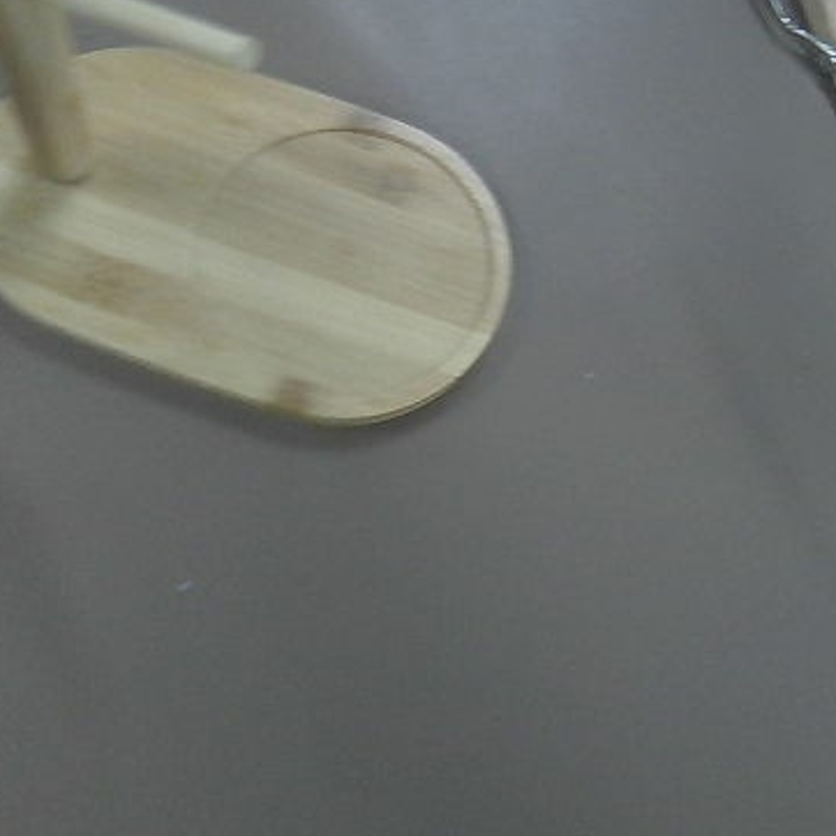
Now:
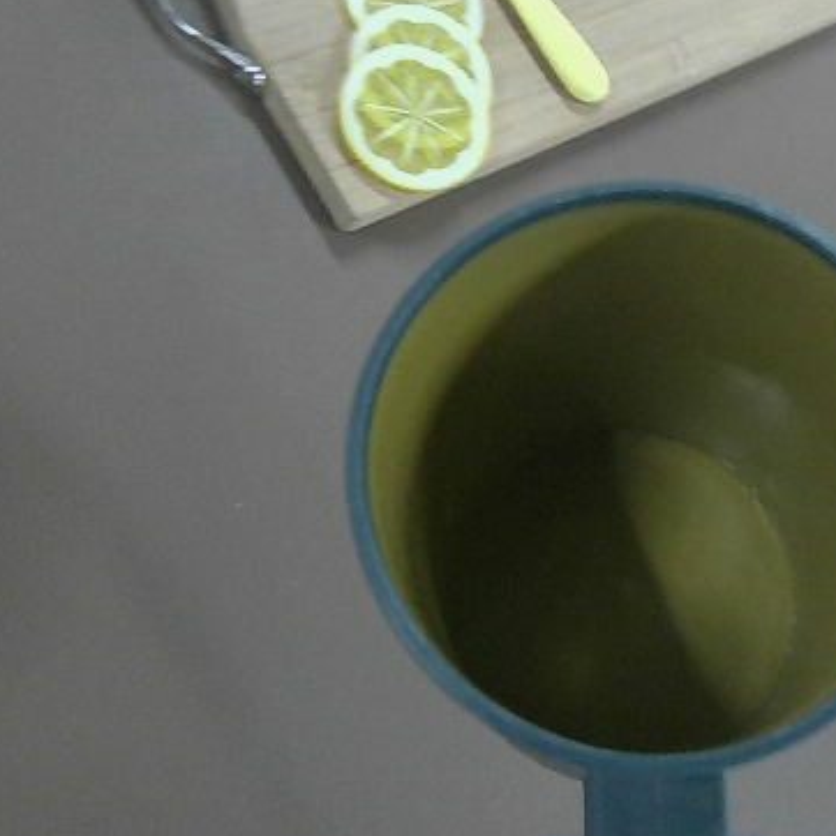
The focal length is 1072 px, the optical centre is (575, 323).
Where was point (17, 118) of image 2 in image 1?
[683, 75]
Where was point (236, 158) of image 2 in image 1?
[816, 115]
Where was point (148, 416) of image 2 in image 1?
[756, 278]
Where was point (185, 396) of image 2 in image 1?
[779, 268]
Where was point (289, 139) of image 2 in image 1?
out of view
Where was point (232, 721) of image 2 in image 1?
[802, 492]
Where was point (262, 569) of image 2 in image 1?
[825, 395]
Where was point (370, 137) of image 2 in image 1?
out of view
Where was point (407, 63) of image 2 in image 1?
out of view
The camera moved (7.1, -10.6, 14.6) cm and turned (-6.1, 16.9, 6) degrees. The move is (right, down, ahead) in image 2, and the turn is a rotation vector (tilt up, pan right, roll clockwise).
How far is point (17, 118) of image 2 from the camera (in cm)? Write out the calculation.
Same point in image 1: (683, 75)
Lens distortion: small
Without the rotation = (683, 75) rotated by (6.1, -16.9, -6) degrees = (328, -48)
Shift in x = 328 − 17 = 311 px
Pixels from centre = 328 − 575 = -247 px
Depth = (focal length × move right − pixels from centre × move ahead) ÷ shift = (1072 × 7.1 − (-247) × 14.6) ÷ 311 = (7611.2 − (-3606.2)) ÷ 311 = 11217.4 ÷ 311 = 36.1 cm
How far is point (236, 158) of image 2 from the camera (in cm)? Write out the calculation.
Same point in image 1: (816, 115)
Lens distortion: small
Without the rotation = (816, 115) rotated by (6.1, -16.9, -6) degrees = (469, -10)
Shift in x = 469 − 236 = 233 px
Pixels from centre = 469 − 575 = -106 px
Depth = (focal length × move right − pixels from centre × move ahead) ÷ shift = (1072 × 7.1 − (-106) × 14.6) ÷ 233 = (7611.2 − (-1547.6)) ÷ 233 = 9158.8 ÷ 233 = 39.3 cm
